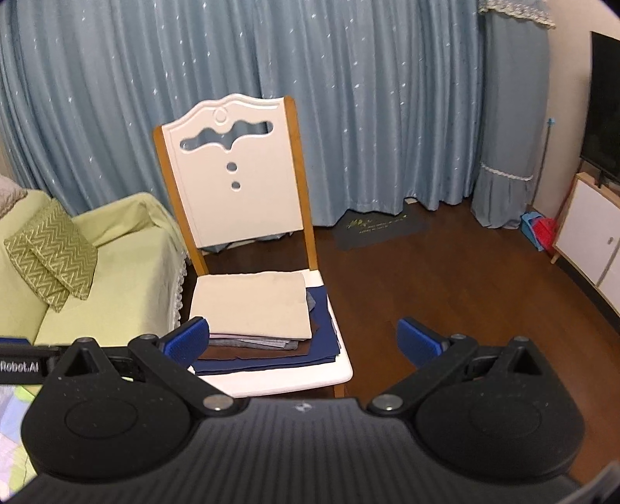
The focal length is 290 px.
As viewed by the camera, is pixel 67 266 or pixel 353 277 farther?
pixel 353 277

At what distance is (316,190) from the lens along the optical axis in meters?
1.583

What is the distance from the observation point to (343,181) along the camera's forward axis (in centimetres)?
164.4

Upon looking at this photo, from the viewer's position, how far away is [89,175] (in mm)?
1229

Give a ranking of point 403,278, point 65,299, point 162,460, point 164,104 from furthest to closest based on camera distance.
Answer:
point 403,278, point 164,104, point 65,299, point 162,460

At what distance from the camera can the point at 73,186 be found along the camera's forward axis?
1196mm

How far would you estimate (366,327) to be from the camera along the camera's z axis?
1197mm

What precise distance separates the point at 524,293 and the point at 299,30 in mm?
1744

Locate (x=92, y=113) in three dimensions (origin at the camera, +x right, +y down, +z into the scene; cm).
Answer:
(-105.5, -69.4, 106.8)

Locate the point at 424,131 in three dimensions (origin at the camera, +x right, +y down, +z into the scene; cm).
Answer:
(75.8, -72.7, 156.3)

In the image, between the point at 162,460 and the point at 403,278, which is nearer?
the point at 162,460

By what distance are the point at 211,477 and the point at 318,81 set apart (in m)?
1.498

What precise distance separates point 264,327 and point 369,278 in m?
0.925

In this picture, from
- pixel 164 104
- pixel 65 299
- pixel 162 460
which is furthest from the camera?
pixel 164 104

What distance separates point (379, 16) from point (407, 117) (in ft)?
2.038

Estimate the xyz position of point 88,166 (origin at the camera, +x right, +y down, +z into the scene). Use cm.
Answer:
(-113.6, -45.0, 120.1)

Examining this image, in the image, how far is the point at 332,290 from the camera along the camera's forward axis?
4.553 feet

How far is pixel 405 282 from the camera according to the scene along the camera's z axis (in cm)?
137.9

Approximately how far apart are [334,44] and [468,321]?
1.459 meters

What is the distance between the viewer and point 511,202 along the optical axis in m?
1.494

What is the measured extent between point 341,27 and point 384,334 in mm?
1457

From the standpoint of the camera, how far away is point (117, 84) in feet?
3.289

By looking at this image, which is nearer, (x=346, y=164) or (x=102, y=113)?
(x=102, y=113)
